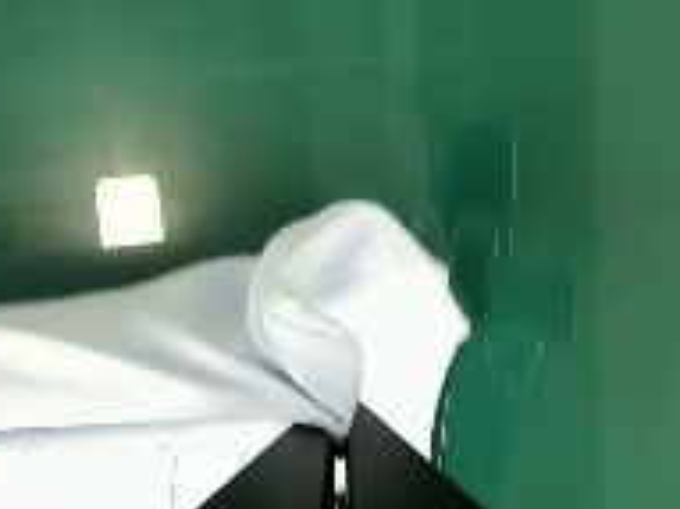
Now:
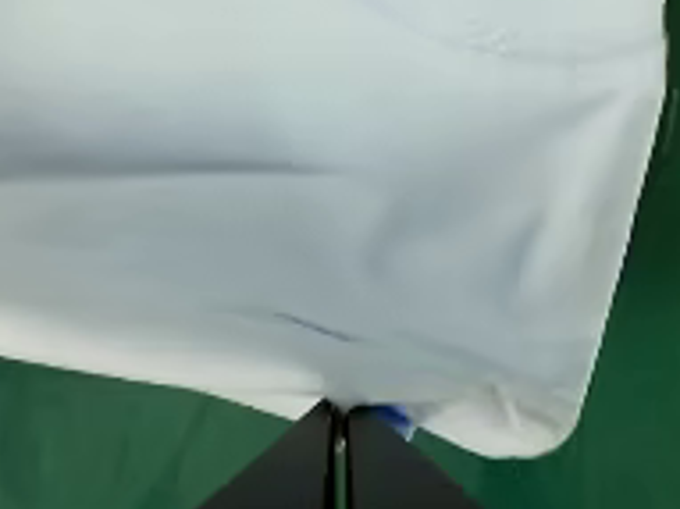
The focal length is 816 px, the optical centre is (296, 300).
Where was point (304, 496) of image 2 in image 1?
on the gripper
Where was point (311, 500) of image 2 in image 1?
on the gripper
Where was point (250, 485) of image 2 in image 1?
on the gripper
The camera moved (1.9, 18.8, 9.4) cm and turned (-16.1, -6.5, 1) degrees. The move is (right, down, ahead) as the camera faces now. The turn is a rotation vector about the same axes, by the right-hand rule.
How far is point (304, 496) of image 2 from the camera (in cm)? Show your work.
Match in image 1: it moves with the camera, so can't triangulate
Depth by eye ≈ 12.1 cm
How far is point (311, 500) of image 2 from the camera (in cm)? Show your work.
Match in image 1: it moves with the camera, so can't triangulate
Depth by eye ≈ 12.4 cm
